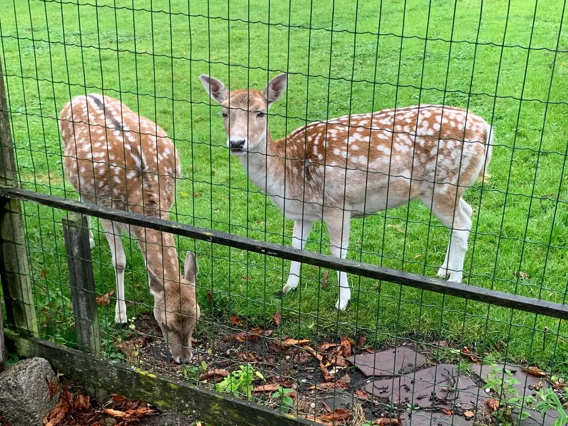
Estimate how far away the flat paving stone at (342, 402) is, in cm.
411.3
